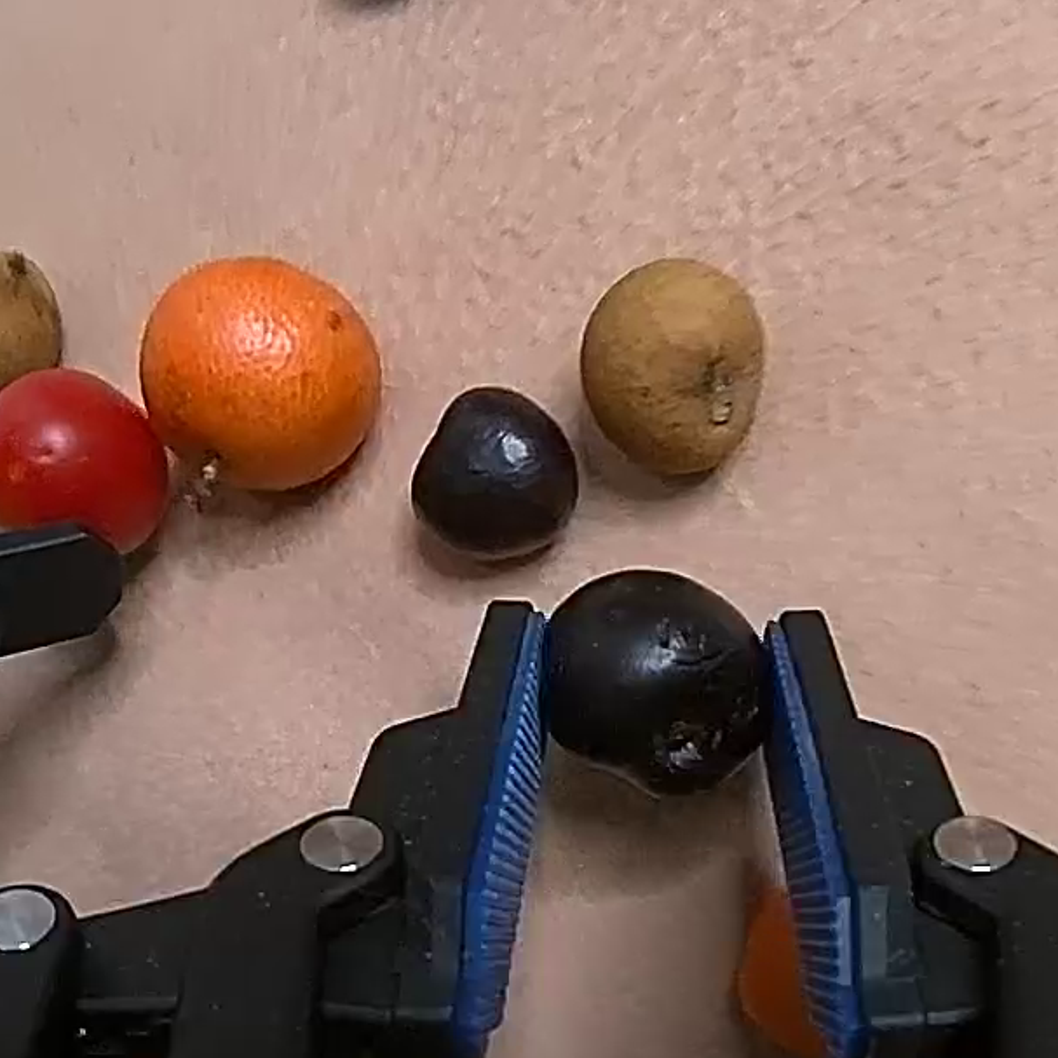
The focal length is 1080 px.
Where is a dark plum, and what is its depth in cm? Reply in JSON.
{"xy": [652, 703], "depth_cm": 11.5}
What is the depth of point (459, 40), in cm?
19.0
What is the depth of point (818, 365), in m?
0.156
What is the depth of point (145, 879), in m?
0.159
